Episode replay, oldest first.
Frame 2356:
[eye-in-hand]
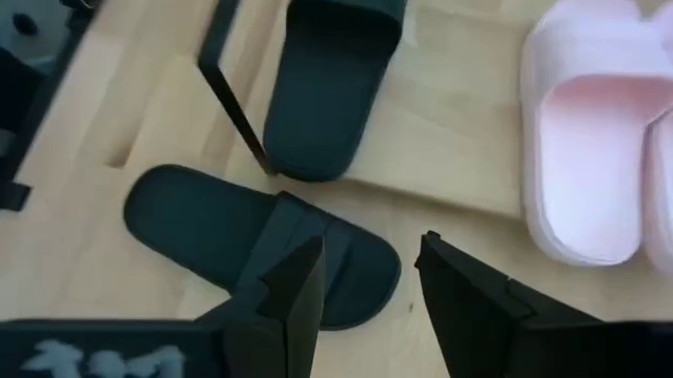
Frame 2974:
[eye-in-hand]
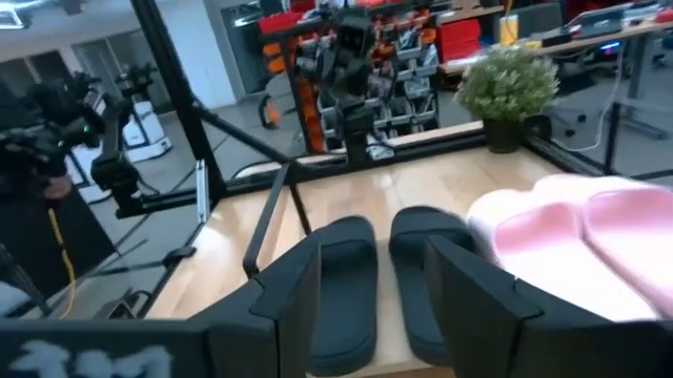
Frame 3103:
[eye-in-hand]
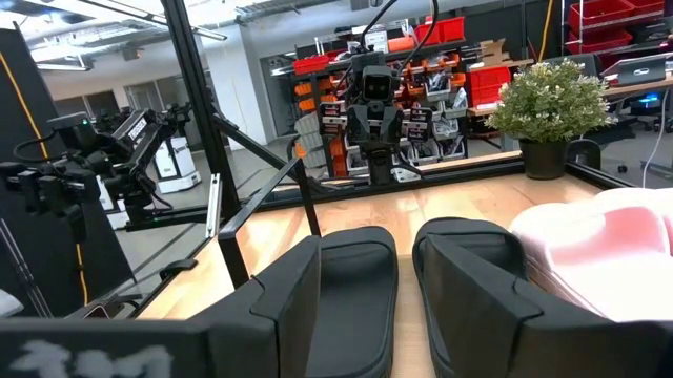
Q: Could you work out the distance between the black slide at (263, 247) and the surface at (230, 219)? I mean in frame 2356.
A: 55 millimeters
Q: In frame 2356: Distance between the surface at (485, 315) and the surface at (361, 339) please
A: 267 millimeters
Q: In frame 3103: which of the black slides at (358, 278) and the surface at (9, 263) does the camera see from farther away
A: the surface at (9, 263)
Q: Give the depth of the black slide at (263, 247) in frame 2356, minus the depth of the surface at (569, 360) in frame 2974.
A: 228 millimeters
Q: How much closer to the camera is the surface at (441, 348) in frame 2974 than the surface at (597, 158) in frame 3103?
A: 398 millimeters
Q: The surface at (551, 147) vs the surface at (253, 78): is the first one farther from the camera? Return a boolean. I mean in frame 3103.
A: false
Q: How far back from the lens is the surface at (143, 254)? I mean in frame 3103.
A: 3274 millimeters
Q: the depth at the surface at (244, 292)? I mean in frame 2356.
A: 68 millimeters
